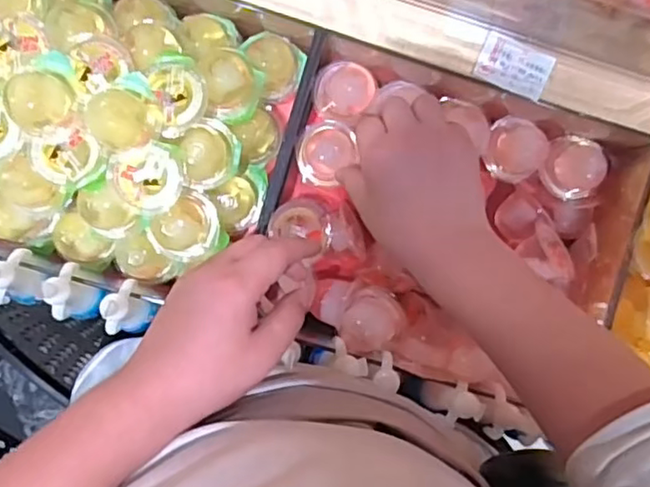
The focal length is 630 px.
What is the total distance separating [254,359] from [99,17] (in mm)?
300

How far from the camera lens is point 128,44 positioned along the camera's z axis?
0.46 metres

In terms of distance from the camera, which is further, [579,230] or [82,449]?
[579,230]

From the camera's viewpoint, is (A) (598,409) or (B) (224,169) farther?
(B) (224,169)

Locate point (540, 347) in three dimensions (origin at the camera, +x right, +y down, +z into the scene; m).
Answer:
(0.126, 0.061, 0.366)

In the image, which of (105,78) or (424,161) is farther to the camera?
(105,78)

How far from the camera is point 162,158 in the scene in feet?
1.52

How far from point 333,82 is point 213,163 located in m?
0.13

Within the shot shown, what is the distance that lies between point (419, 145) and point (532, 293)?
12.3 cm

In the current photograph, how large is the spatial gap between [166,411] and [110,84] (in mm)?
246

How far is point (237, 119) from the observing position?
1.652 ft

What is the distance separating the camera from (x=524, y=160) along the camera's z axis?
0.57m

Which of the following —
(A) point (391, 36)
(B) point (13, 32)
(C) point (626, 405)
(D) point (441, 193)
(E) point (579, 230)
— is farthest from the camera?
(E) point (579, 230)

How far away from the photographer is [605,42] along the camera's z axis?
523mm

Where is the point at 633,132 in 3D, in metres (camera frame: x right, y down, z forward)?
(0.266, -0.096, 0.541)

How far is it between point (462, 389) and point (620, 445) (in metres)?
0.19

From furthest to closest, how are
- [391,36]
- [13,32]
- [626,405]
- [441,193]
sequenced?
[391,36] → [13,32] → [441,193] → [626,405]

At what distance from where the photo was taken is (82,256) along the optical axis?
532 millimetres

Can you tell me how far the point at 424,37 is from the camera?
1.682 ft

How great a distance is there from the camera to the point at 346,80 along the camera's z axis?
0.53 meters

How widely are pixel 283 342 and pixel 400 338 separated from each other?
6.82 inches

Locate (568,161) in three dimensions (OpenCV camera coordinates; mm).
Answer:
(220, -74, 567)

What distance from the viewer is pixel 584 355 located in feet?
1.17
